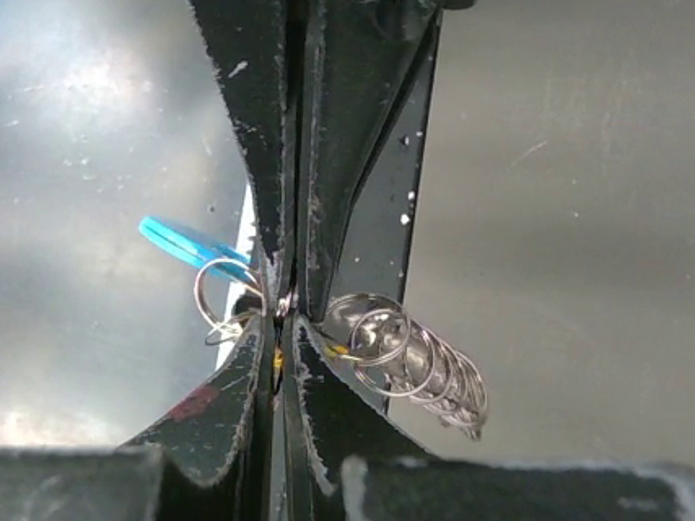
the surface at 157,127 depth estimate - 51 centimetres.
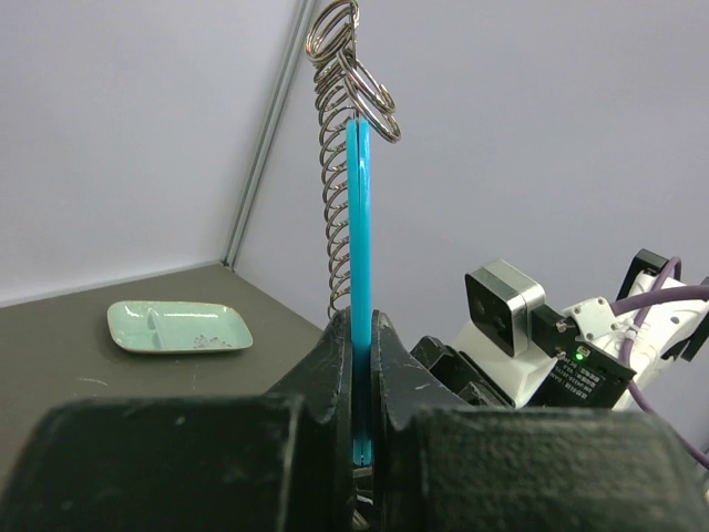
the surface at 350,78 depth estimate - 12 centimetres.
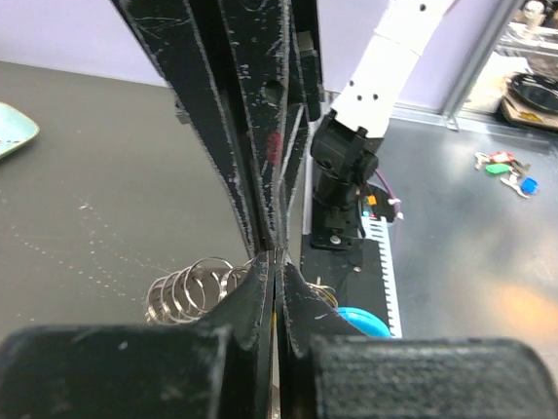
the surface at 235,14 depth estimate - 12 centimetres.
